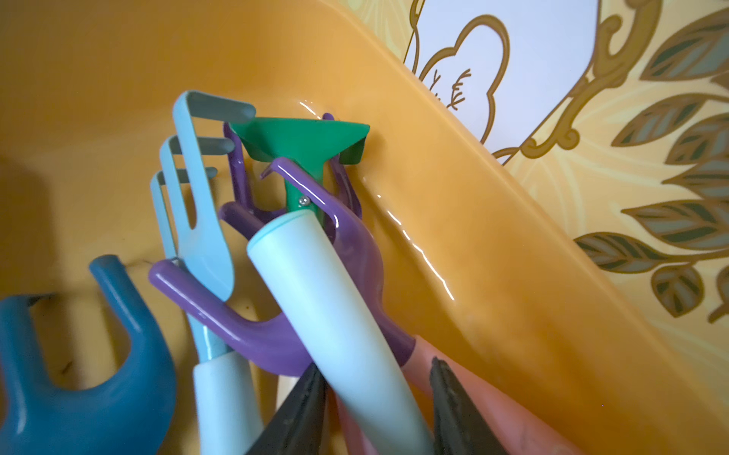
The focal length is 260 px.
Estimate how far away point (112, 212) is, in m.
0.141
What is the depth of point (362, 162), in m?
0.192
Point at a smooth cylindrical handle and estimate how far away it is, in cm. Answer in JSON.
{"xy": [292, 253], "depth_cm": 7.7}
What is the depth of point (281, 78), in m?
0.192
